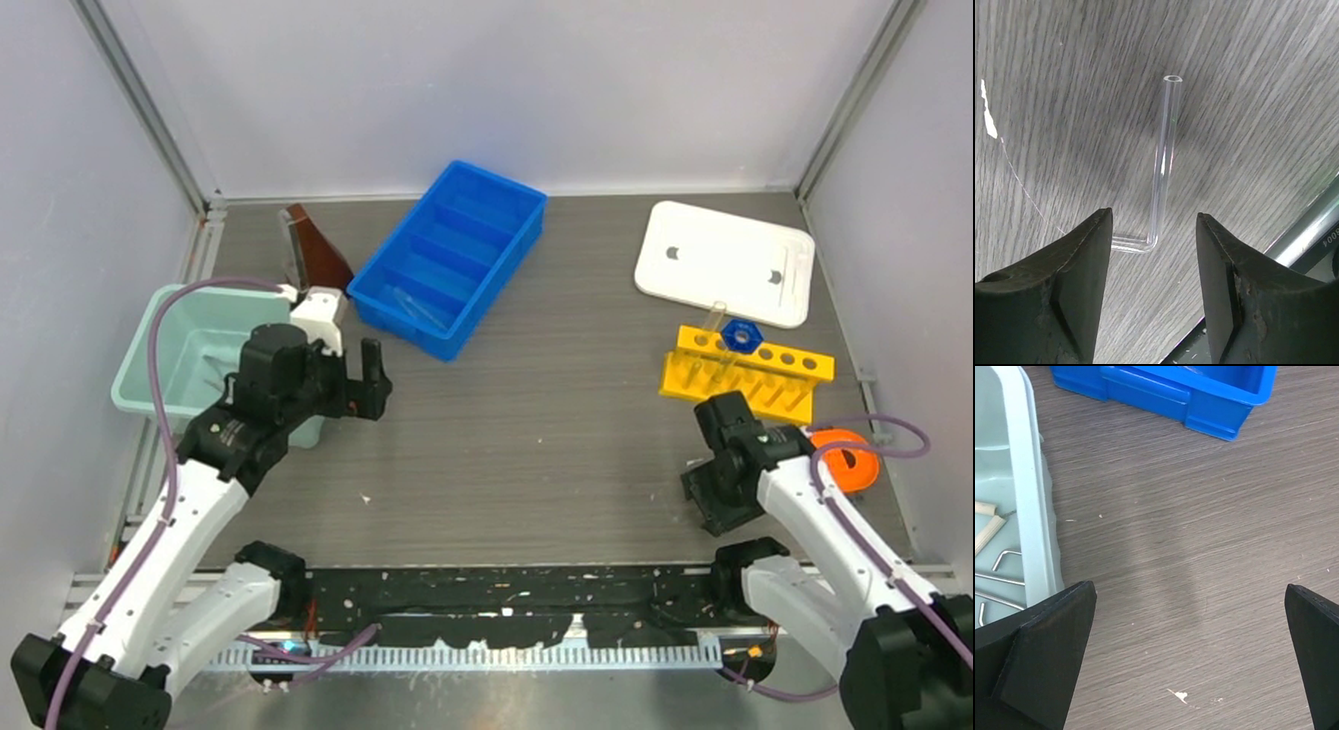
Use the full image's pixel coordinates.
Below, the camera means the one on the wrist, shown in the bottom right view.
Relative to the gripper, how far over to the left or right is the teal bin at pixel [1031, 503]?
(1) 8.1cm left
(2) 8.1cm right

1

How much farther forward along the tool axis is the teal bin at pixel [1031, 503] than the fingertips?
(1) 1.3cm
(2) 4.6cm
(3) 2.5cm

2

